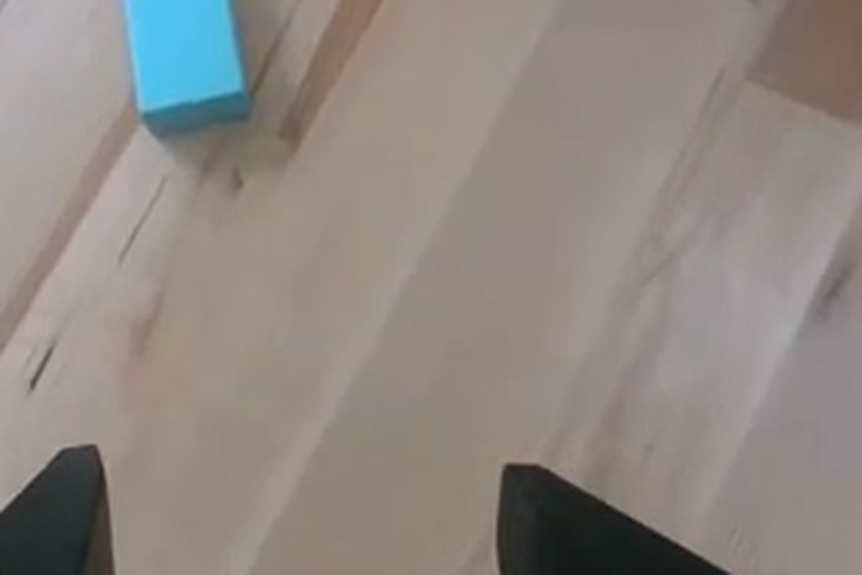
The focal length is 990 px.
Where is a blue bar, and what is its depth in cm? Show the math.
Position in the image: (178, 13)
Edges: (125, 28), (237, 12)
Apparent span = √((237 - 125)² + (28 - 12)²) = 113 px
Real span ≈ 3.0 cm
Depth = focal length × real span / apparent span = 990 × 3.0 / 113 = 26.3 cm
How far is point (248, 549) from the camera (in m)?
0.24
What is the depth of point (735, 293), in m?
0.24
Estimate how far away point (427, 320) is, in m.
0.25
